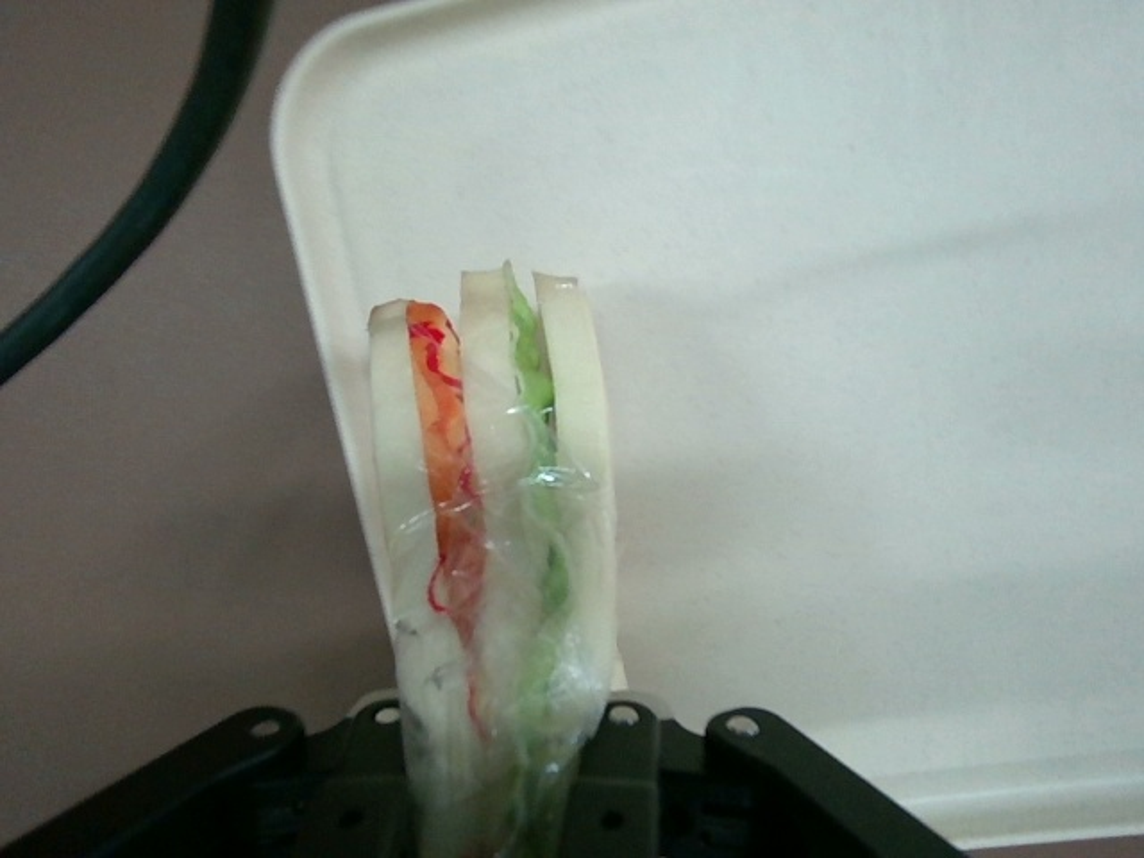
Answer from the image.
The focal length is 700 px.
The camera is 20.9 centimeters above the table.
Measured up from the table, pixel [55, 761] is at 0.0 centimeters.
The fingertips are 5.8 centimeters off the table.
